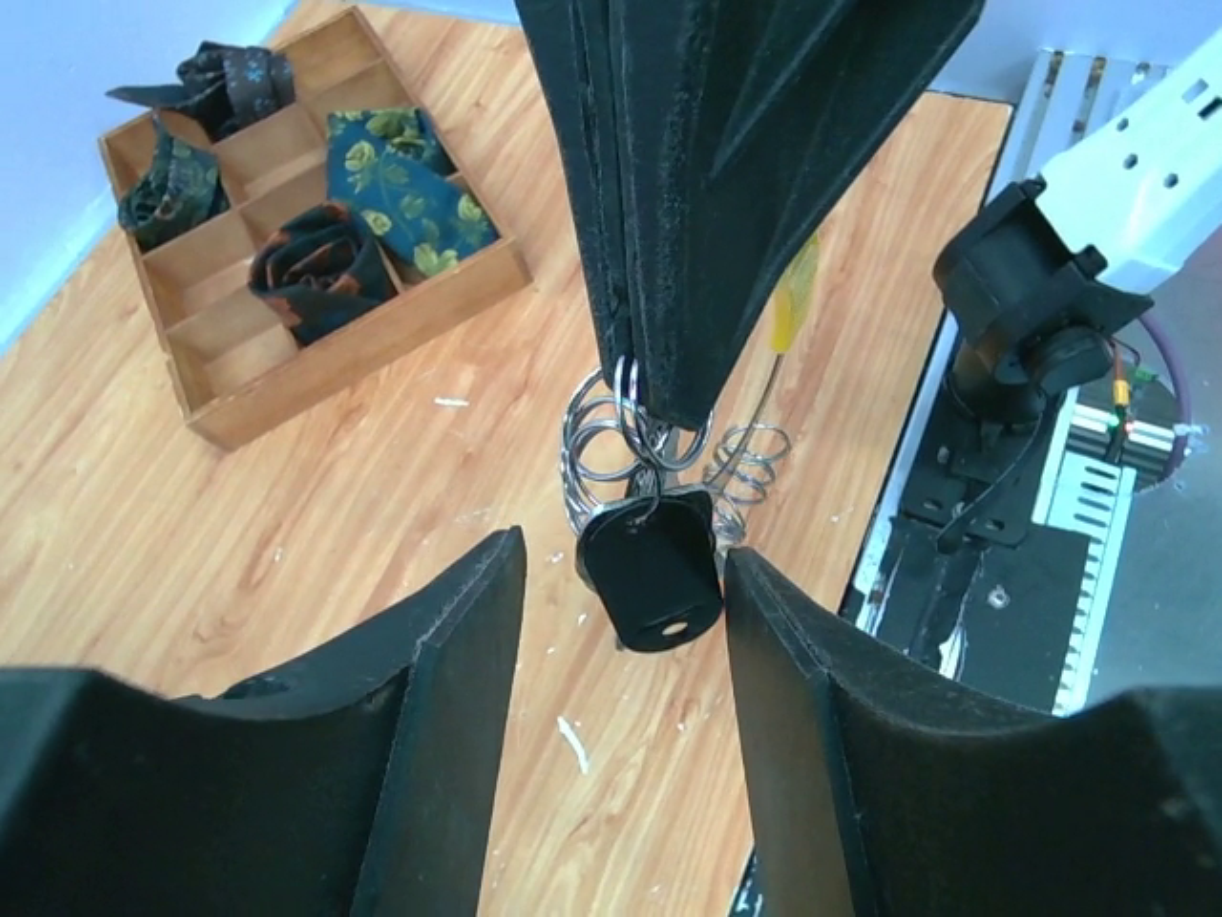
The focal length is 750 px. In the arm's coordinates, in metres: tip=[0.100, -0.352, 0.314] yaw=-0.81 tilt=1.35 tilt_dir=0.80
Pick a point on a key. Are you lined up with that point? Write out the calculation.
Key: pixel (646, 562)
Where the gripper would land if lowered vertically: (619, 558)
Gap right in the image: about 0.008 m
Gap up in the image: about -0.009 m
Image right, in the arm's axes = (cos(yaw), sin(yaw)) = (cos(-0.81), sin(-0.81)) = (0.689, -0.724)
Image up, in the arm's axes = (-sin(yaw), cos(yaw)) = (0.724, 0.689)
Move = gap right * image right + gap up * image up = 0.008 * (0.689, -0.724) + (-0.009) * (0.724, 0.689) = (-0.001, -0.012) m
Goal = tip + move = (0.100, -0.352) + (-0.001, -0.012) = (0.099, -0.364) m
Length of the move = sqrt((-0.001)^2 + (-0.012)^2) = 0.012 m
Lined up (within 0.02 m)? 0.012 < 0.02, so yes
